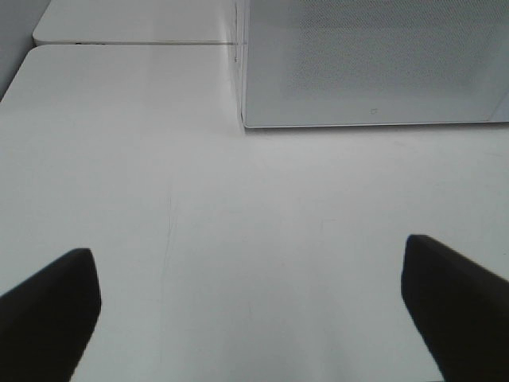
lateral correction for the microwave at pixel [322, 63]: right
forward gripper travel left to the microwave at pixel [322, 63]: 0.375 m
